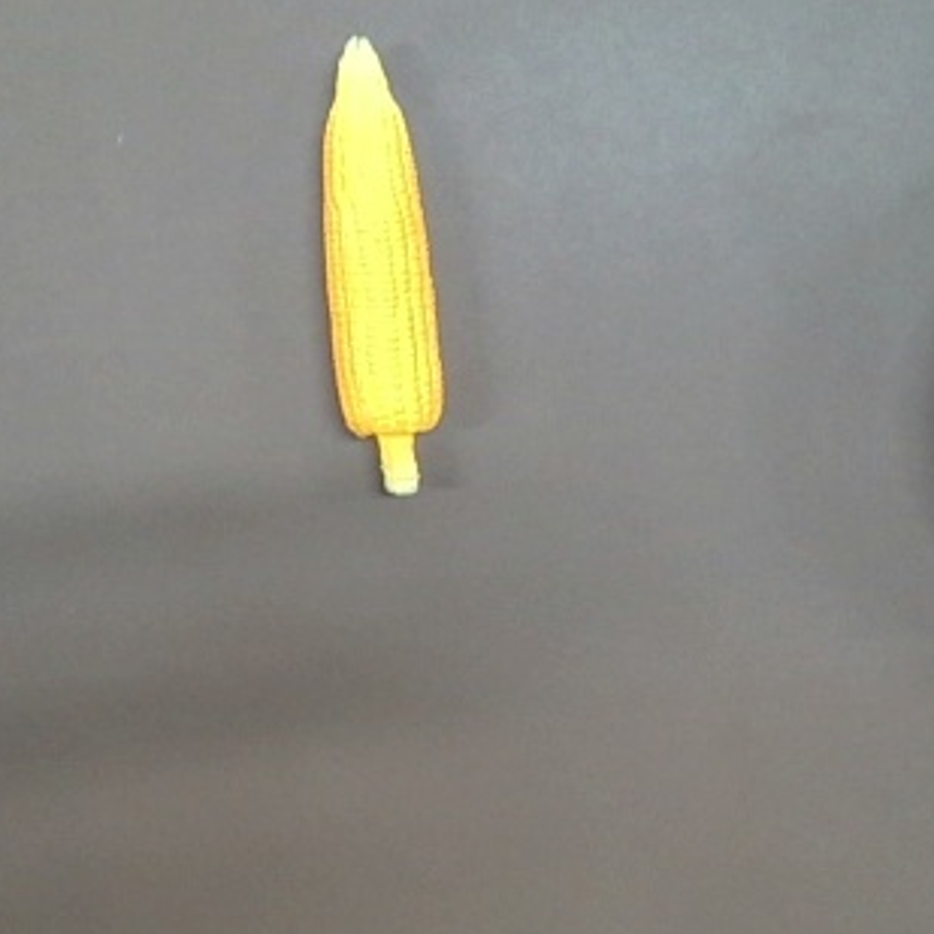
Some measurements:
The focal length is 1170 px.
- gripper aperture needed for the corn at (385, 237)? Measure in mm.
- about 49mm
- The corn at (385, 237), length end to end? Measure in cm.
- about 21.2cm
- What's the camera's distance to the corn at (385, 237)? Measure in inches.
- about 21.0in
